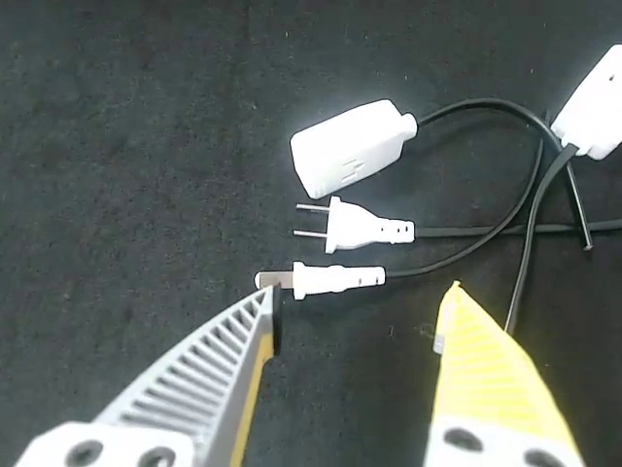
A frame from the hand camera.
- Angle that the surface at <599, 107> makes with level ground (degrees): 12
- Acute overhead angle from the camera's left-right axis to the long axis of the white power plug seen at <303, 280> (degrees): 0
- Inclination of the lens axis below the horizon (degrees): 69
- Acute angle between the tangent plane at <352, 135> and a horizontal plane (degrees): 6
